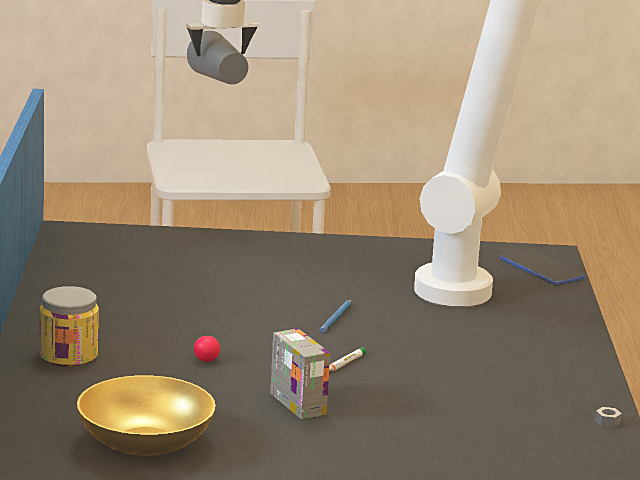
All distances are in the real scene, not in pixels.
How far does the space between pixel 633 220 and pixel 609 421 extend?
3.406m

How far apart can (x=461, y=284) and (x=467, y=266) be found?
3.2 centimetres

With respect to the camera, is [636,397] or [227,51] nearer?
[227,51]

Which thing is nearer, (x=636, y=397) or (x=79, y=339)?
(x=79, y=339)

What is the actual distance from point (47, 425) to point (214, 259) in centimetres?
71.1

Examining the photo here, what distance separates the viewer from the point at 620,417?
112.13 inches

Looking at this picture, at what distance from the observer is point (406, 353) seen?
120.26 inches

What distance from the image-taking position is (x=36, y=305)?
315.8cm

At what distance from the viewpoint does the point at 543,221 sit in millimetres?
6126

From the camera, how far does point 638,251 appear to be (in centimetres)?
591.5

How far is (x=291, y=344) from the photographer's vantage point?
9.236 ft

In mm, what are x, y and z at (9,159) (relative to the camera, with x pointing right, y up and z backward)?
(-490, 127, -3082)

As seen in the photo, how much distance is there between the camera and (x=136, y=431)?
2.738m

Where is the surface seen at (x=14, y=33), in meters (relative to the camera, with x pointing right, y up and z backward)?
(-0.945, 0.639, -6.044)

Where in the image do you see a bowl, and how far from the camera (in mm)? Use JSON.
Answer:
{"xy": [146, 413], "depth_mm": 2773}

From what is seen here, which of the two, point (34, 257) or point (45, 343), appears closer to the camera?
point (45, 343)

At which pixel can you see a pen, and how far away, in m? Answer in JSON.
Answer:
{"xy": [335, 316], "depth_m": 3.156}

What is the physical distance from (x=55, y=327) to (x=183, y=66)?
3.316 metres

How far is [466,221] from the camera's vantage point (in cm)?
318.9
